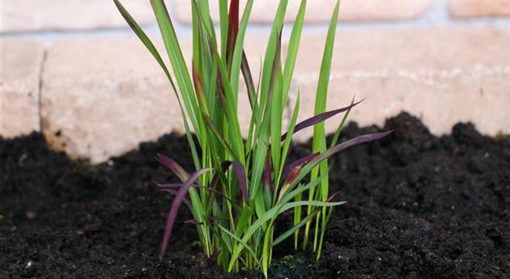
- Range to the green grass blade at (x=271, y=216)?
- The depth is 91.2 centimetres.
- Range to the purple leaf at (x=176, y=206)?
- The depth is 77.5 centimetres.
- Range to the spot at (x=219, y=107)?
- The depth is 93.0 centimetres.
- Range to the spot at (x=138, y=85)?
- The depth is 123.8 centimetres.
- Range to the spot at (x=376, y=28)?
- The depth is 135.5 centimetres.
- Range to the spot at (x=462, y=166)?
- The depth is 121.8 centimetres.
